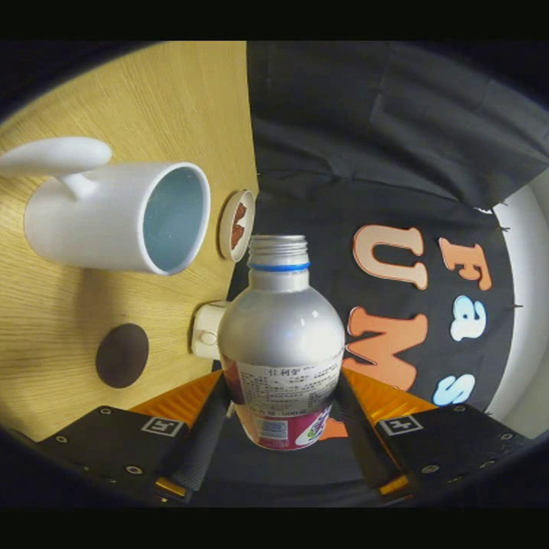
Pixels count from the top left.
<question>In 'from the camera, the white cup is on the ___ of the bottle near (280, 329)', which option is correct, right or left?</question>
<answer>left</answer>
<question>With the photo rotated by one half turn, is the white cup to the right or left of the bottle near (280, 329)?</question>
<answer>right</answer>
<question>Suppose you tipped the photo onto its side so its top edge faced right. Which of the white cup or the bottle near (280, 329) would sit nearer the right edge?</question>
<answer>the white cup</answer>
